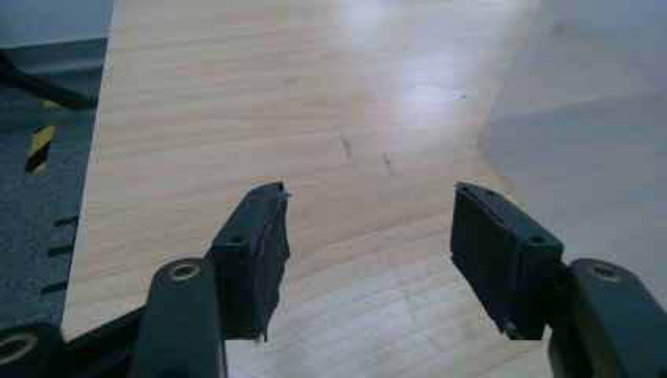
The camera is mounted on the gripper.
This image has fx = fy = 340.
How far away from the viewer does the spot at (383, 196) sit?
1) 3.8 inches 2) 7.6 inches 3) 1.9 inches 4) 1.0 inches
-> 2)
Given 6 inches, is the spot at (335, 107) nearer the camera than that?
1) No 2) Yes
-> 1)
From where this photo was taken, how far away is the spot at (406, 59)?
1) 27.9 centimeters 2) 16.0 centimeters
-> 1)
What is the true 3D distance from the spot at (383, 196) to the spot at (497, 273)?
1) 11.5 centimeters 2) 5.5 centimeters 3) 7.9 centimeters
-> 1)
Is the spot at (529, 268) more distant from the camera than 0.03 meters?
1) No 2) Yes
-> 2)
